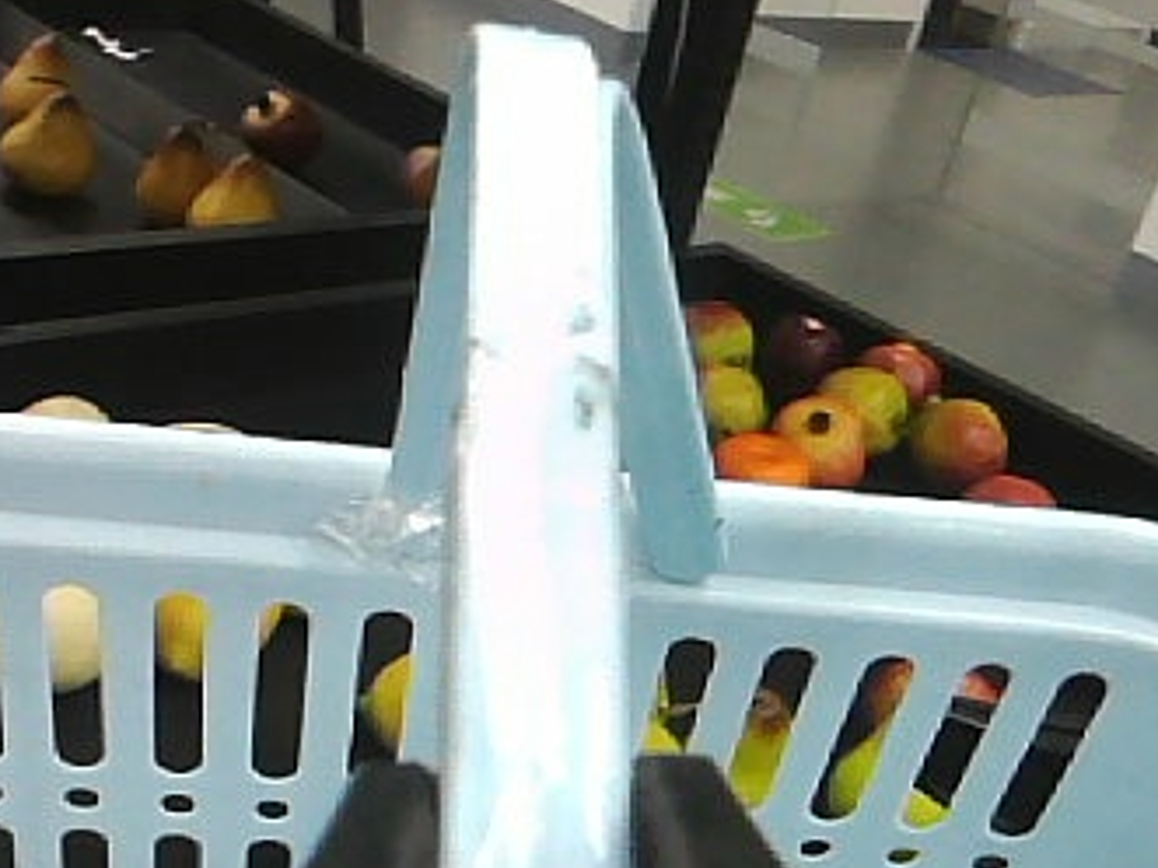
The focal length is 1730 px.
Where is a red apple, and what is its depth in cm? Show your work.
Location: (820, 425)
Opposite edges: (800, 399), (858, 478)
Size in pixels = √((858 - 800)² + (478 - 399)²) = 98 px
Physical size ≈ 7.1 cm
Depth = focal length · physical size / size in pixels = 1730 · 7.1 / 98 = 125.3 cm
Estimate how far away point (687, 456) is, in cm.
24.6
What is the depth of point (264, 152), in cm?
163.6
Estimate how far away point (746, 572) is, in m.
0.276
